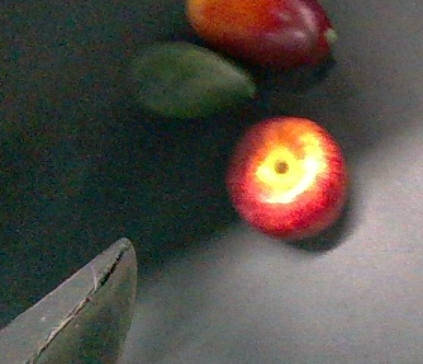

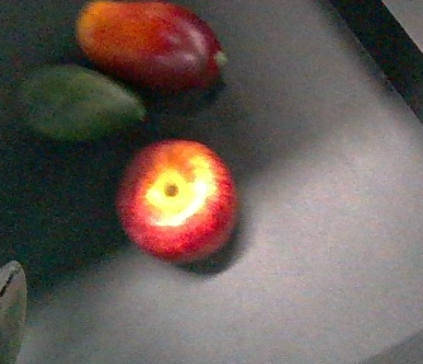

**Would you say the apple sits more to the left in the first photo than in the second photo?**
No

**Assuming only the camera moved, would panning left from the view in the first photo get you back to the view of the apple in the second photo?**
No

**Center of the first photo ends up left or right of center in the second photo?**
Left

